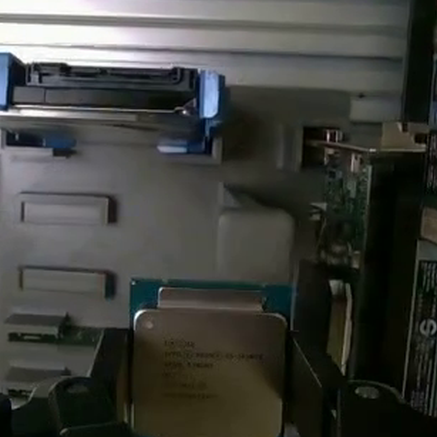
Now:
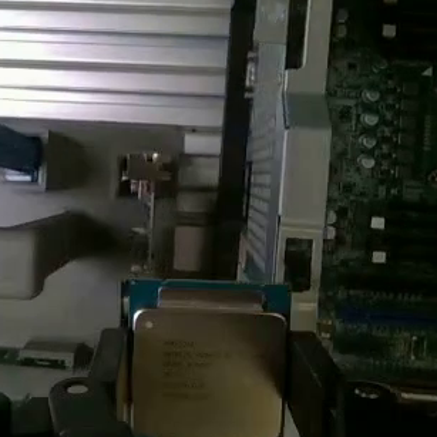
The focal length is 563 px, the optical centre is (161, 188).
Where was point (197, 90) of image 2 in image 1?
[367, 51]
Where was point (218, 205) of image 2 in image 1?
[392, 179]
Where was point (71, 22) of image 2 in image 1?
out of view
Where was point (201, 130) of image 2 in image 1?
[369, 95]
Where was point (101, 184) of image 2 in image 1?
[268, 155]
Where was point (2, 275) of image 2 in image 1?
[254, 263]
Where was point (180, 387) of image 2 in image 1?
moved
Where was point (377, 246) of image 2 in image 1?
out of view
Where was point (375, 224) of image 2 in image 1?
out of view
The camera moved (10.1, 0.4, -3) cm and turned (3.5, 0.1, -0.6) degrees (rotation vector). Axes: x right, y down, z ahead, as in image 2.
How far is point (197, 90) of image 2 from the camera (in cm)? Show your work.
Same point in image 1: (367, 51)
Lens distortion: small
Without the rotation = (367, 51) rotated by (-3.5, -0.1, 0.6) degrees = (365, 89)
Parallax in x = 365 - 197 = 168 px
Pixels from centre = 365 - 161 = 204 px
Depth = (focal length * move right - pixels from centre * move ahead) / parallax = (563 * 10.1 - 204 * (-3)) / 168 = (5686.3 - (-612)) / 168 = 6298.3 / 168 = 37.5 cm
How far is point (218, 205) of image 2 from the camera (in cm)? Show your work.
Same point in image 1: (392, 179)
Lens distortion: small
Without the rotation = (392, 179) rotated by (-3.5, -0.1, 0.6) degrees = (391, 216)
Parallax in x = 391 - 218 = 173 px
Pixels from centre = 391 - 161 = 230 px
Depth = (focal length * move right - pixels from centre * move ahead) / parallax = (563 * 10.1 - 230 * (-3)) / 173 = (5686.3 - (-690)) / 173 = 6376.3 / 173 = 36.9 cm
